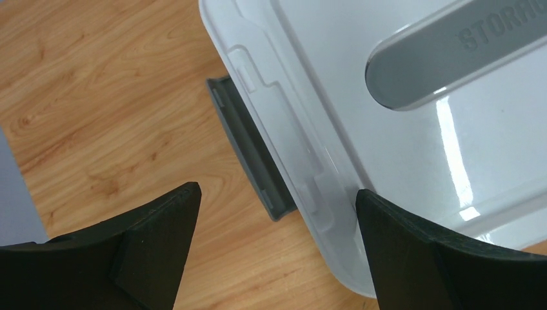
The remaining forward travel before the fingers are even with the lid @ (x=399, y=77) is 0.040 meters.
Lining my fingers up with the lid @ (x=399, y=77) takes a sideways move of 0.061 meters to the right.
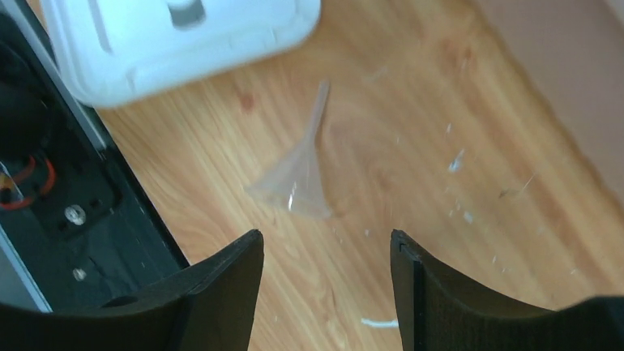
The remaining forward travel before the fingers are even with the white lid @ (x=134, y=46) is 0.196 meters.
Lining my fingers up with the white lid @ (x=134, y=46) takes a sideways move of 0.166 meters to the left.
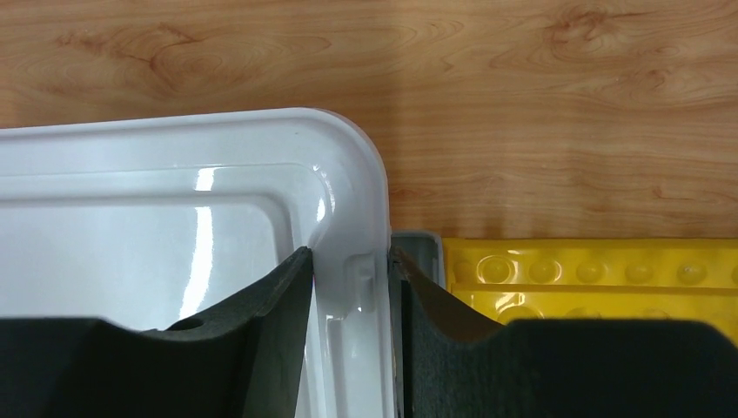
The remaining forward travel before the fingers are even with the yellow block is 0.055 meters.
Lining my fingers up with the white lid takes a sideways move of 0.081 meters to the left.
